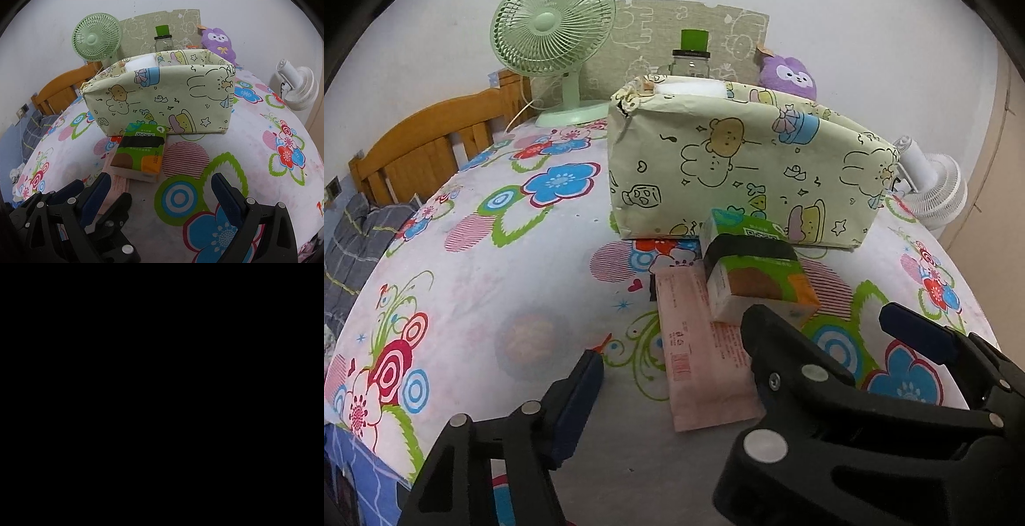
A string stretched from the green tissue pack at pixel [140, 154] to the spot at [71, 51] would measure 84 cm.
A string stretched from the spot at [195, 136] to the spot at [262, 192] would measure 12 cm.
A string stretched from the spot at [158, 68] to the cartoon-print box at pixel [162, 100] would measure 4 cm.
A string stretched from the spot at [106, 116] to the spot at [238, 51] would measure 68 cm.
Along the camera's viewing axis, the green tissue pack at pixel [140, 154] is 13 cm out.
Between the spot at [106, 116] and the spot at [71, 51], the one that lies farther from the camera is the spot at [71, 51].
